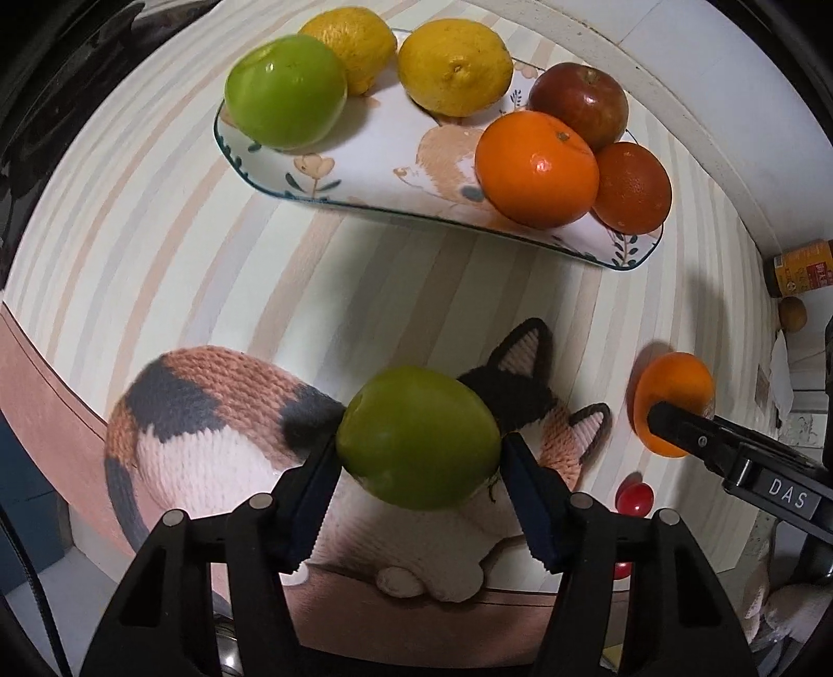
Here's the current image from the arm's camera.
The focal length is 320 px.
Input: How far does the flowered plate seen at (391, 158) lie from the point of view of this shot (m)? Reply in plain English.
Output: From the lens, the flowered plate seen at (391, 158) is about 0.142m away.
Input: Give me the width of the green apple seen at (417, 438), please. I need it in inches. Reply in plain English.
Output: Measured across, the green apple seen at (417, 438) comes to 2.0in.
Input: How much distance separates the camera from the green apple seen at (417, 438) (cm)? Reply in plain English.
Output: Looking through the camera, the green apple seen at (417, 438) is about 9.1cm away.
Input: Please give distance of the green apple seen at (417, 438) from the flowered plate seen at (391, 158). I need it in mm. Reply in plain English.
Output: Going straight from the green apple seen at (417, 438) to the flowered plate seen at (391, 158) covers 136mm.
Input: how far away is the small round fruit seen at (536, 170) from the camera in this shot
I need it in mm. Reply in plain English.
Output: Along the camera's viewing axis, the small round fruit seen at (536, 170) is 110mm out.
